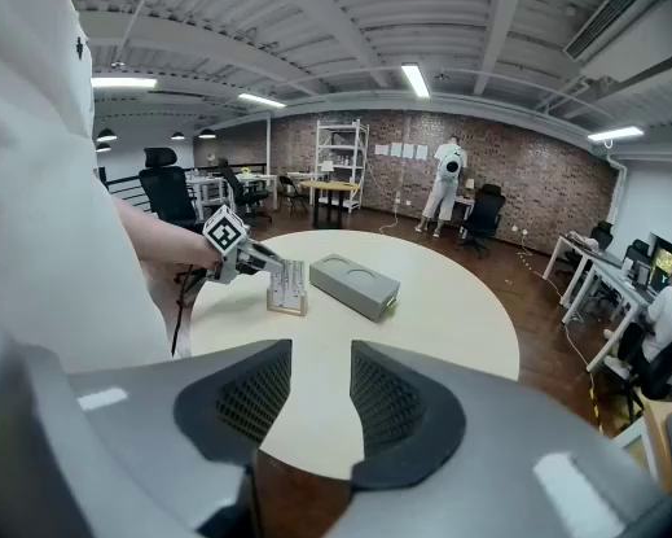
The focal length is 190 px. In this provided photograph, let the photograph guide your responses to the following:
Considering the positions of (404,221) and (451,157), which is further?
(404,221)

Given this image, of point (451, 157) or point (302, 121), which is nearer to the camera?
point (451, 157)

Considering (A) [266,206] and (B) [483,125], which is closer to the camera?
(B) [483,125]

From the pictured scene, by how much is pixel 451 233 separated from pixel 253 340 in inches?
158.42

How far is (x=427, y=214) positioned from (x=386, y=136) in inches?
75.83

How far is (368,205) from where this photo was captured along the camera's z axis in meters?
4.397

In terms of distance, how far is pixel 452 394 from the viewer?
0.059m

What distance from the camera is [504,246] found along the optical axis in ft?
10.464

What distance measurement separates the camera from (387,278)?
548 millimetres

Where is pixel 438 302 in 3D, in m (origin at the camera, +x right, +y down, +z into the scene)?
(0.316, 0.108, 0.577)

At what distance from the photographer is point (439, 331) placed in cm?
47.9

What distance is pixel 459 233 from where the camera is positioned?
3.587 metres

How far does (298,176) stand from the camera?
4465mm

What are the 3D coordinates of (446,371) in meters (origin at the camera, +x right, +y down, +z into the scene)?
(0.046, 0.044, 0.074)

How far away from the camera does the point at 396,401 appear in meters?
0.077

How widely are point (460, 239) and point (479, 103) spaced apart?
97.82 inches

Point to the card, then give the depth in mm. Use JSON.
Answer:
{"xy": [286, 283], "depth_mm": 477}

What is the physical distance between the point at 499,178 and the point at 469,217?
3.858 ft
